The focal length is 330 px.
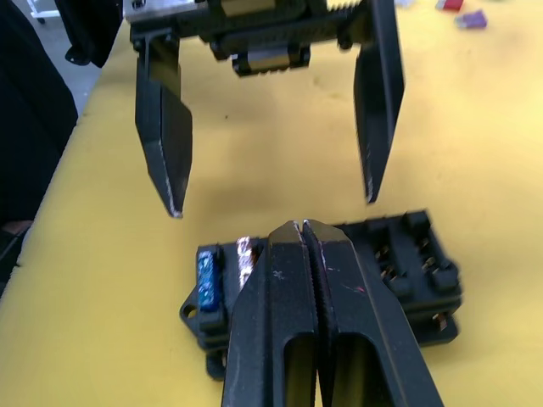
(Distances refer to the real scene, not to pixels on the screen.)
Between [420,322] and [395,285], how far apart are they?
22mm

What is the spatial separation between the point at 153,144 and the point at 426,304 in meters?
0.11

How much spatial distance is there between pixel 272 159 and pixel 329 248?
0.12 m

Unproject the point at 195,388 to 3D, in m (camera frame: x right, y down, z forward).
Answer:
(-0.028, 0.068, 0.123)

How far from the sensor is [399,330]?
0.06 metres

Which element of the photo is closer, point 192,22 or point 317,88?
point 192,22

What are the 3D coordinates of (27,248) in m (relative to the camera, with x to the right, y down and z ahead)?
(-0.125, 0.023, 0.171)

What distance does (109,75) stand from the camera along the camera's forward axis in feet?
0.86

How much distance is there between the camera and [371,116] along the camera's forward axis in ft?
0.40

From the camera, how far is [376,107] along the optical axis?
12.2 centimetres

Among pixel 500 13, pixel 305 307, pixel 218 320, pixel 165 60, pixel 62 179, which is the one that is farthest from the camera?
pixel 500 13

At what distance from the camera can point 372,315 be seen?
6.1 centimetres

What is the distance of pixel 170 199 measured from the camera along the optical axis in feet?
0.42

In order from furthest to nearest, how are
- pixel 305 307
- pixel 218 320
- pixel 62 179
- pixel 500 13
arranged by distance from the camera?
pixel 500 13 > pixel 62 179 > pixel 218 320 > pixel 305 307

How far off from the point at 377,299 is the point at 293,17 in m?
0.12

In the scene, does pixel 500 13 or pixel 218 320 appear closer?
pixel 218 320

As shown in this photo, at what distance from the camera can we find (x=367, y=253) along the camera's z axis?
12.7 centimetres

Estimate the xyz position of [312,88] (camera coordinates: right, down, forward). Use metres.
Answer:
(0.026, -0.075, 0.219)

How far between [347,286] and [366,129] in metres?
0.08

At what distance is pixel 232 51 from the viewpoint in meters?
0.15

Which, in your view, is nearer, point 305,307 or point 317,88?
point 305,307

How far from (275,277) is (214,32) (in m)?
0.12

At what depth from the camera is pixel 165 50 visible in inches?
5.58
